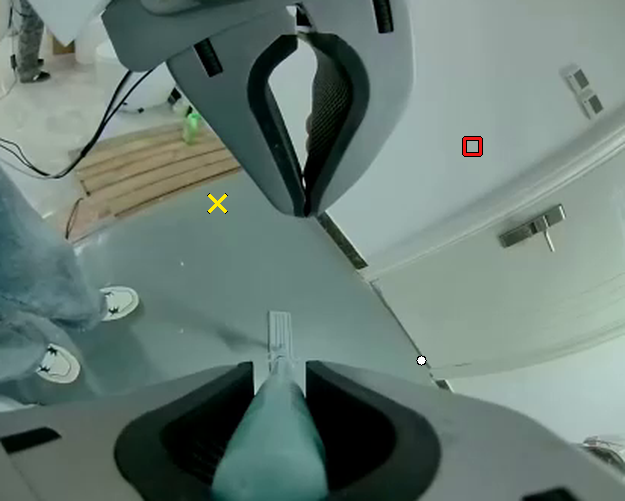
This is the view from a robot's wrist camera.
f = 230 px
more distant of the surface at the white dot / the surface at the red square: The surface at the white dot
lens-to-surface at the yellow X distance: 1176mm
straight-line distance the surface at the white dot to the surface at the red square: 1640mm
